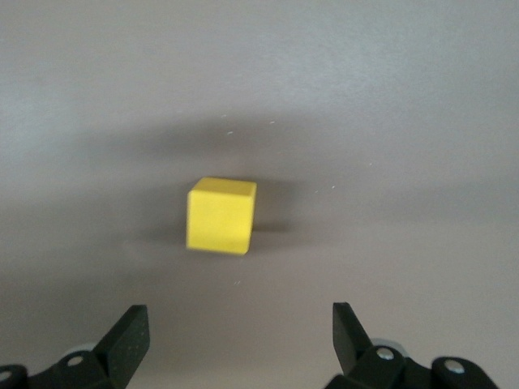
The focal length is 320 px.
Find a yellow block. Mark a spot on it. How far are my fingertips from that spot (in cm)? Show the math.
Where the fingertips would meet: pixel (240, 310), depth ≈ 16.4 cm
Yellow block: pixel (220, 204), depth ≈ 25.9 cm
Ahead = object depth - fingertip depth = 25.9 - 16.4 = 9.5 cm
Right of the fingertips ≈ -2.3 cm
Down from the fingertips ≈ -5.2 cm
Total distance = sqrt(ahead^2 + right^2 + down^2) = sqrt(9.5^2 + (-2.3)^2 + (-5.2)^2) = 11.1 cm
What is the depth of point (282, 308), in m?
0.327
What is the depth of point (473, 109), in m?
0.268
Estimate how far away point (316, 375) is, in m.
0.349
